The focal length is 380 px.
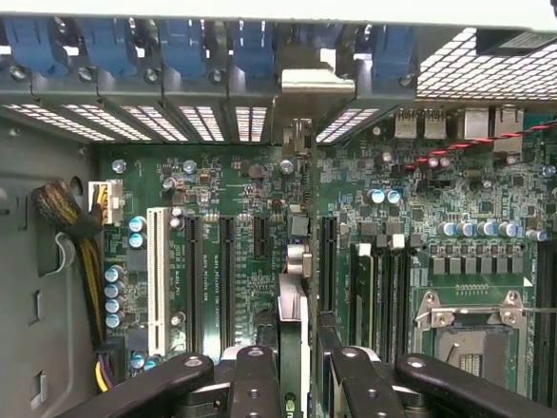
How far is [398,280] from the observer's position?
23.4 cm

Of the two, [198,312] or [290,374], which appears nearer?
[290,374]

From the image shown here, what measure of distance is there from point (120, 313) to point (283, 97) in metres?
0.170

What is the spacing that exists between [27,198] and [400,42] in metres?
0.159

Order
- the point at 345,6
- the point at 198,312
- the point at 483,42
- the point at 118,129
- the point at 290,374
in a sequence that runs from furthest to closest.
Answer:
1. the point at 198,312
2. the point at 118,129
3. the point at 290,374
4. the point at 483,42
5. the point at 345,6

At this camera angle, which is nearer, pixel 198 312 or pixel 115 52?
pixel 115 52

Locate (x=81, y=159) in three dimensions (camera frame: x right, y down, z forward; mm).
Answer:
(-112, -28, 209)

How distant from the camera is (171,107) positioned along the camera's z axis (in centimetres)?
13.4

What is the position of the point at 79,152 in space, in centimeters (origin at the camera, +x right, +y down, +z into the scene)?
(-11.2, -3.2, 20.8)

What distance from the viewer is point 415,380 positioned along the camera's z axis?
0.095 metres

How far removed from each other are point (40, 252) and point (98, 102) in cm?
8.7

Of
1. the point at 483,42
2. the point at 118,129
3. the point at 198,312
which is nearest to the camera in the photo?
the point at 483,42

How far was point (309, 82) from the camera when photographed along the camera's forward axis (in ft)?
0.377

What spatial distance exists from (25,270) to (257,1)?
149 millimetres

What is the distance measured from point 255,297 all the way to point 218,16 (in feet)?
0.588

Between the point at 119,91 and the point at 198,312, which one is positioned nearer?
the point at 119,91

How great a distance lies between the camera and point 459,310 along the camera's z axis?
23.4cm

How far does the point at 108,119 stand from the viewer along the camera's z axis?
153 mm

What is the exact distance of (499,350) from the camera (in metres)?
0.241

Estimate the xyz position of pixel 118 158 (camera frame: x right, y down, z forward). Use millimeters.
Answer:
(-96, -30, 222)

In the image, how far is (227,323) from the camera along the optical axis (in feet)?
0.746

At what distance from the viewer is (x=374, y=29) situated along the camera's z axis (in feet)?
0.356

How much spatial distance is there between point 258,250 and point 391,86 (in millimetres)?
127
